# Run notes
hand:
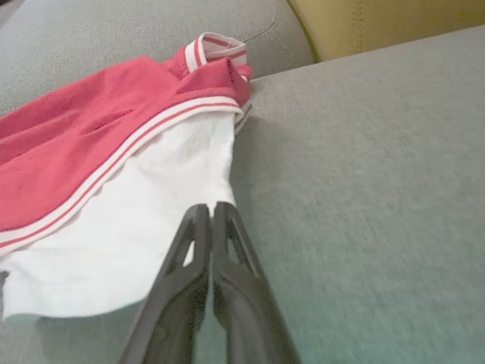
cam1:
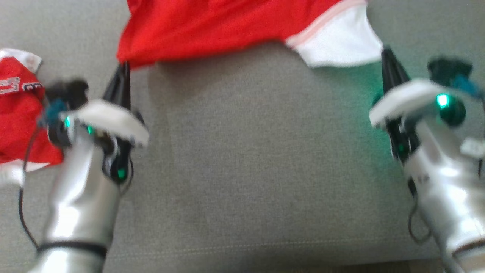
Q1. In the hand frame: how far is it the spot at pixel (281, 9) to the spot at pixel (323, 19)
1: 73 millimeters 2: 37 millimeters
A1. 1

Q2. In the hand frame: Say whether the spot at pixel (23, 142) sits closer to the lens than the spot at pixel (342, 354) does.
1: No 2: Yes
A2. 1

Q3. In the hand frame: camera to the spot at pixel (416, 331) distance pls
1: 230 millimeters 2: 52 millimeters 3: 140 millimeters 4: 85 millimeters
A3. 3

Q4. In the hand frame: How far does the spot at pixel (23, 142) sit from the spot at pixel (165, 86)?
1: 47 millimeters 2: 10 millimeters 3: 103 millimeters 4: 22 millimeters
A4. 3

